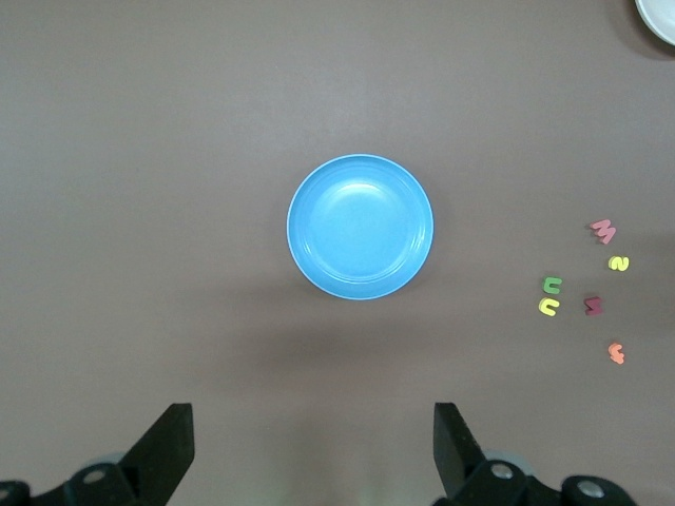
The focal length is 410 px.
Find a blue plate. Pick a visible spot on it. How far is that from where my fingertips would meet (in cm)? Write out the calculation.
Where the fingertips would meet: pixel (315, 412), depth ~ 16.4 cm
Blue plate: pixel (360, 227), depth ~ 57.1 cm
Forward = object depth - fingertip depth = 57.1 - 16.4 = 40.7 cm
Right of the fingertips ~ 3.7 cm
Down from the fingertips ~ -10.5 cm
Total distance = sqrt(forward**2 + right**2 + down**2) = sqrt(40.7**2 + 3.7**2 + (-10.5)**2) = 42.2 cm
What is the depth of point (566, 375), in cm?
61.8
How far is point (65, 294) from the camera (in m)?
0.591
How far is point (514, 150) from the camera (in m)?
0.559
